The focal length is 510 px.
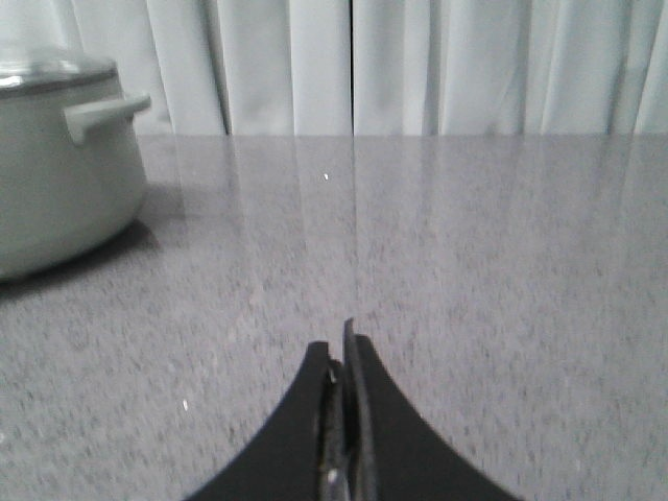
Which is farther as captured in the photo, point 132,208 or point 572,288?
point 132,208

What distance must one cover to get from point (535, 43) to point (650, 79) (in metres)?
0.159

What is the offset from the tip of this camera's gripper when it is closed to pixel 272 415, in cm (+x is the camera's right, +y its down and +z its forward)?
(-1.2, -0.4, -3.4)

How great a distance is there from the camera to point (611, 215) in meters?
0.457

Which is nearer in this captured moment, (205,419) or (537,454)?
(537,454)

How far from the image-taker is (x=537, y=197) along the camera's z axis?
0.505 metres

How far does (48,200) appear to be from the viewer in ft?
1.178

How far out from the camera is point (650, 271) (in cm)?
36.4

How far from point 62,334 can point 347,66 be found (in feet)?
1.797

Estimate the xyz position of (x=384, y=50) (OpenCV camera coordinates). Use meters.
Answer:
(0.075, -0.262, 0.720)

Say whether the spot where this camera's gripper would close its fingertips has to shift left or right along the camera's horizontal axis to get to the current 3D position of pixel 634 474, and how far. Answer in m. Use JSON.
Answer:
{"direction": "right", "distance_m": 0.122}

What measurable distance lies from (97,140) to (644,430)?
38.0 cm

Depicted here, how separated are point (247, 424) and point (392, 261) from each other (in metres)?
0.185

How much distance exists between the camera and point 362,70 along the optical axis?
734mm

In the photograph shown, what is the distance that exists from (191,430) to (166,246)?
22.0cm

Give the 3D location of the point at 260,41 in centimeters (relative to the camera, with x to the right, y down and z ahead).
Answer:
(-10.1, -28.3, 74.3)

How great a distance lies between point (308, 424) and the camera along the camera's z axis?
0.259ft

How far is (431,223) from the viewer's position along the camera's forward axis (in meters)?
0.458

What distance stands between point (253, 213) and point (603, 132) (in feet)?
1.716

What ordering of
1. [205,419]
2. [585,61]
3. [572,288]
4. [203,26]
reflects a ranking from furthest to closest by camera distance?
1. [203,26]
2. [585,61]
3. [572,288]
4. [205,419]

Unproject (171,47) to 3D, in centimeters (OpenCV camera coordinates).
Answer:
(-23.1, -27.8, 75.3)

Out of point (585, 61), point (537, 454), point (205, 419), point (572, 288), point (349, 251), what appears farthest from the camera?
point (585, 61)

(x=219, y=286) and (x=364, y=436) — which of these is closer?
(x=364, y=436)

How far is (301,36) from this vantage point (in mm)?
725

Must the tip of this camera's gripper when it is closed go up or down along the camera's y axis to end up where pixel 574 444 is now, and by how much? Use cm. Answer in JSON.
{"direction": "down", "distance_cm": 5.8}

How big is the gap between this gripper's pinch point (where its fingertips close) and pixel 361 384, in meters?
0.027

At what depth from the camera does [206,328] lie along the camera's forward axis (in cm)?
32.2
